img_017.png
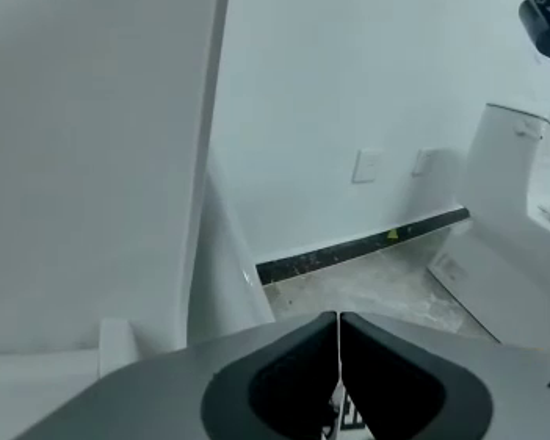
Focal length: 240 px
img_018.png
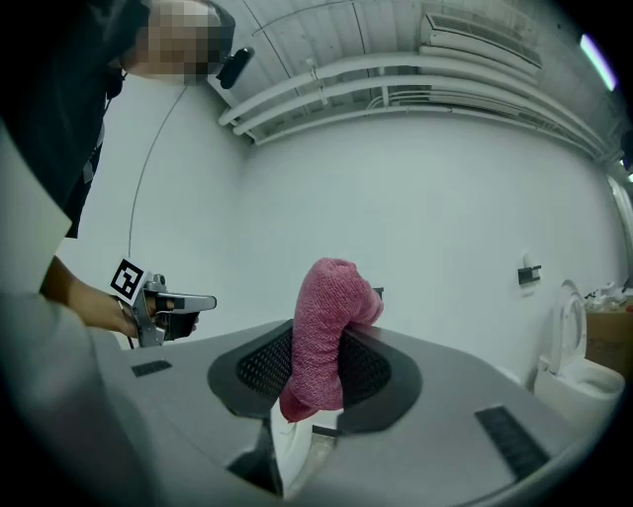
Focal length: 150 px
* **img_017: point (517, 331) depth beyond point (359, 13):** 6 cm
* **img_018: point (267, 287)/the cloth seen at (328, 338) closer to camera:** The cloth seen at (328, 338)
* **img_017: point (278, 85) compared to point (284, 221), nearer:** Point (278, 85)
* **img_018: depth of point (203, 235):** 93 cm
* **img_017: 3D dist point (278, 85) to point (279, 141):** 11 cm
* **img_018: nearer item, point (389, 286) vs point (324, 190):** Point (389, 286)
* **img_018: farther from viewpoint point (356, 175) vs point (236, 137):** Point (236, 137)
